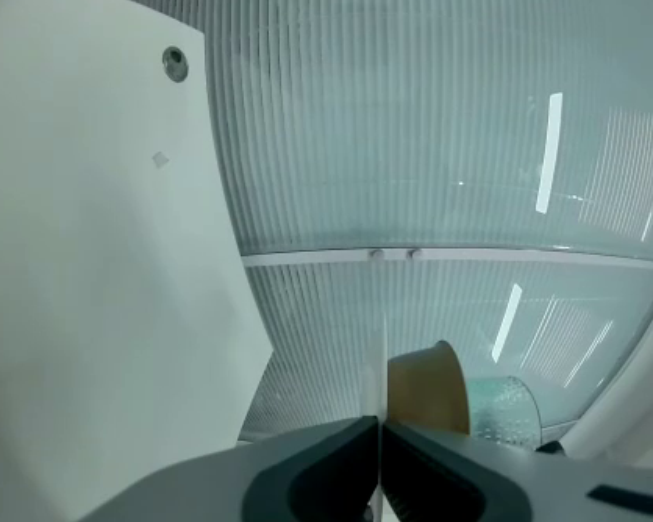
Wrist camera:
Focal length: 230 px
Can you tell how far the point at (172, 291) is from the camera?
36.5 cm
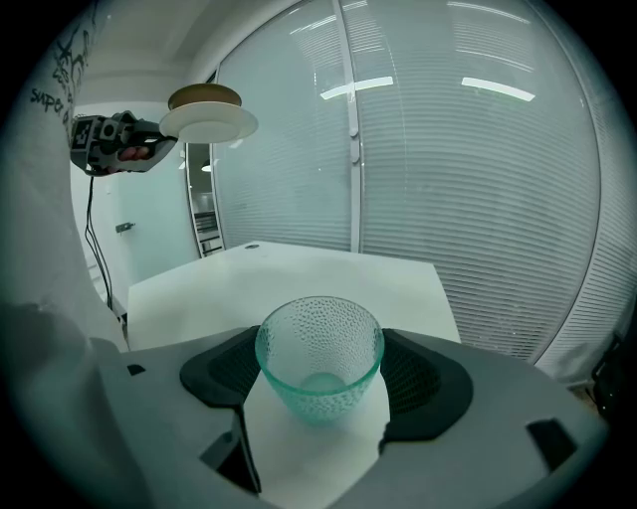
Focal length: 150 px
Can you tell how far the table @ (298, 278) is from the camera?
36.1 cm
